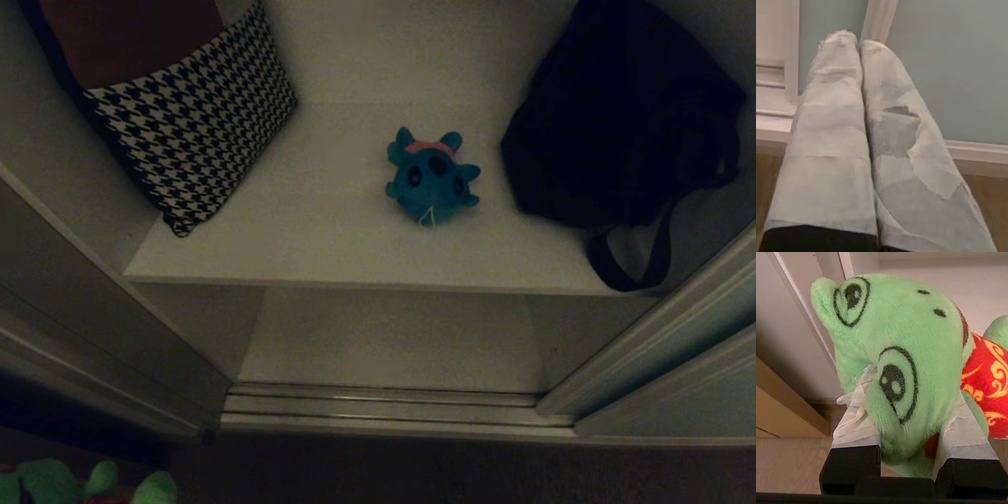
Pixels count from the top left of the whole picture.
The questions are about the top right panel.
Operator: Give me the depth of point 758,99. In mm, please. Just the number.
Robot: 657
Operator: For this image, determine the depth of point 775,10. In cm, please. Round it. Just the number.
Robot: 70
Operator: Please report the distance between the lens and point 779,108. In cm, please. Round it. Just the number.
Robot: 66
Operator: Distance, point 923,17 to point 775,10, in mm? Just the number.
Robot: 338
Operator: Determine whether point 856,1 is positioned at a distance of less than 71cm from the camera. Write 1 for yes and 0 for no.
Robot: 1
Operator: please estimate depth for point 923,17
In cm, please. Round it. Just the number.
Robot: 42
